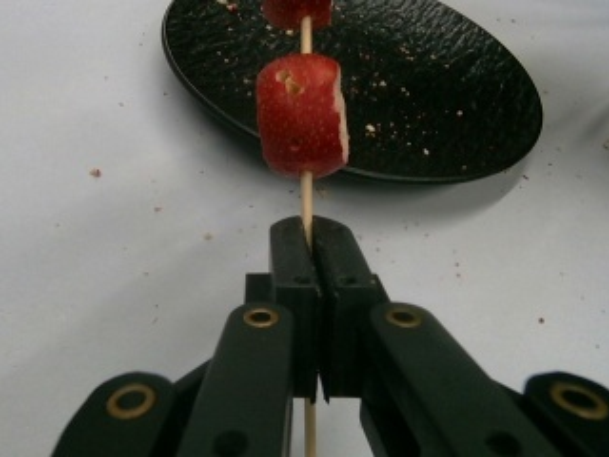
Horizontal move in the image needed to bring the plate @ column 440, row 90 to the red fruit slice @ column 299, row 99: left.
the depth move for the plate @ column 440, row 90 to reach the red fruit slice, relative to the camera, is closer
